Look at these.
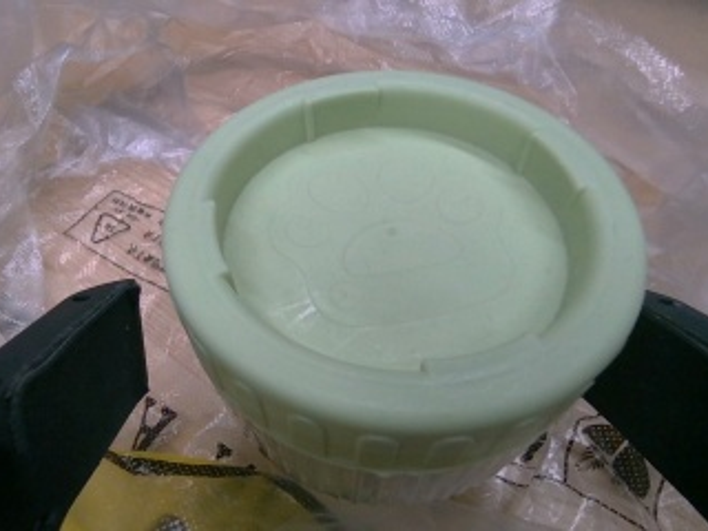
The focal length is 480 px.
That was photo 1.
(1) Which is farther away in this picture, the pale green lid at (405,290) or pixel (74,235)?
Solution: pixel (74,235)
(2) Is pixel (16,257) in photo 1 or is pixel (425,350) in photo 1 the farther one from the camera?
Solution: pixel (16,257) in photo 1
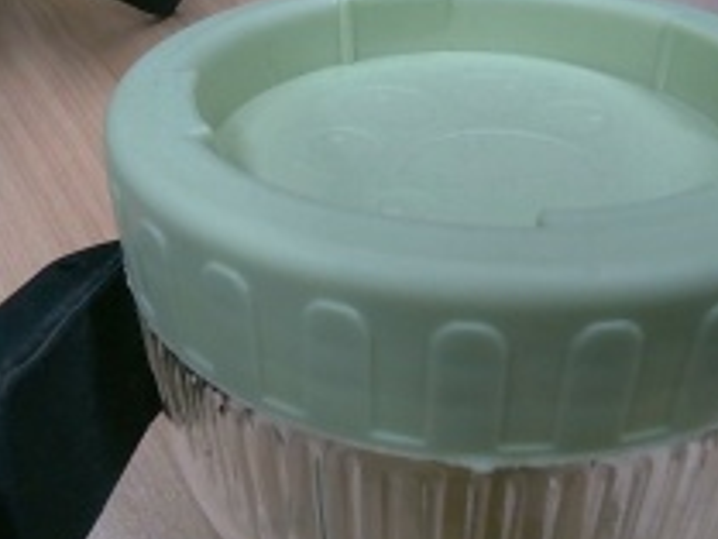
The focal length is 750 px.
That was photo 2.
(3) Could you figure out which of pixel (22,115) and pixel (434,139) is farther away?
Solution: pixel (22,115)
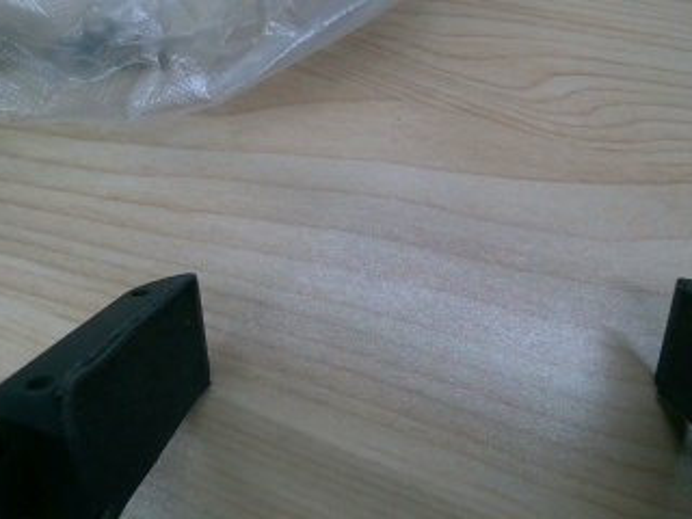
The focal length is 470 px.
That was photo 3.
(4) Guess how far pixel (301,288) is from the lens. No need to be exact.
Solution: 11cm
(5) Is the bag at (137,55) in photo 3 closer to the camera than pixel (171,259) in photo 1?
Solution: no
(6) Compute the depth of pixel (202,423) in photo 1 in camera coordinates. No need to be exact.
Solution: 13cm
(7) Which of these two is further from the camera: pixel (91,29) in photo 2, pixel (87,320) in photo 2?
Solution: pixel (91,29) in photo 2
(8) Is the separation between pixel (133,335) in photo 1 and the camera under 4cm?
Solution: no
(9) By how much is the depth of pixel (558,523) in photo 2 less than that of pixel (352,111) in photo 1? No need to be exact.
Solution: 4cm
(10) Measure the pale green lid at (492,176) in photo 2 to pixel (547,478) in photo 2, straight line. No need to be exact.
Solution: 3cm
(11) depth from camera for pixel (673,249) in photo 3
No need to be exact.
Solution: 10cm
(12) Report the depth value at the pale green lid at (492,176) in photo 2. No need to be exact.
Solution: 8cm
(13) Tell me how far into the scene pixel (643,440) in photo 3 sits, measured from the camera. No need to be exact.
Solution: 9cm
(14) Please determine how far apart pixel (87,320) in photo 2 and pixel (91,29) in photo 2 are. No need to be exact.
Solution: 18cm
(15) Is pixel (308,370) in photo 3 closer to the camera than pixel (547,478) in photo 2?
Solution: no
